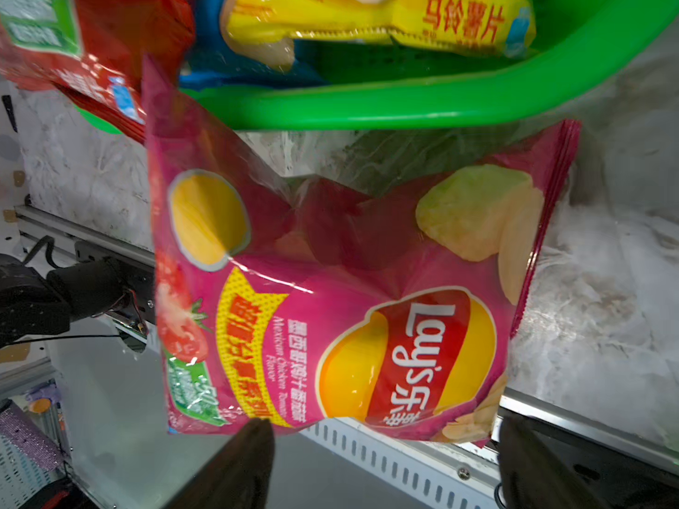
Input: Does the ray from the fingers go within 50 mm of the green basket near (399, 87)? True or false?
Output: False.
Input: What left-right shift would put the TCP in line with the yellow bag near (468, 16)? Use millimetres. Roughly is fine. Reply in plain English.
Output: It comes to 37 mm to the right.
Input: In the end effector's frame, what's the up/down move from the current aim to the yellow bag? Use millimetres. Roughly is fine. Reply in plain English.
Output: Roughly 116 mm up.
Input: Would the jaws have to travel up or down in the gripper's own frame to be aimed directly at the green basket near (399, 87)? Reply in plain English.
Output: The gripper should go up.
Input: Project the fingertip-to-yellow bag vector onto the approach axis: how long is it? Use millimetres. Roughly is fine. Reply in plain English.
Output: Approximately 113 mm.
